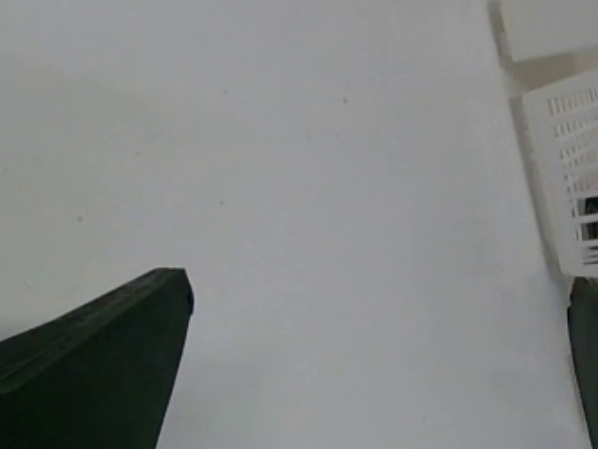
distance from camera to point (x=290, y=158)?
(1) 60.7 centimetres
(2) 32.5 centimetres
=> (2)
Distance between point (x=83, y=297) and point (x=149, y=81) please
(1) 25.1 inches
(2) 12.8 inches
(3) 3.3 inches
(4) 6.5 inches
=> (3)
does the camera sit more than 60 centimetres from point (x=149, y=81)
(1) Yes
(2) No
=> (2)
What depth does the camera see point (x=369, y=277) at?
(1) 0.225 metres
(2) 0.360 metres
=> (2)
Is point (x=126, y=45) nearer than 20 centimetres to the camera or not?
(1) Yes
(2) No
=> (2)
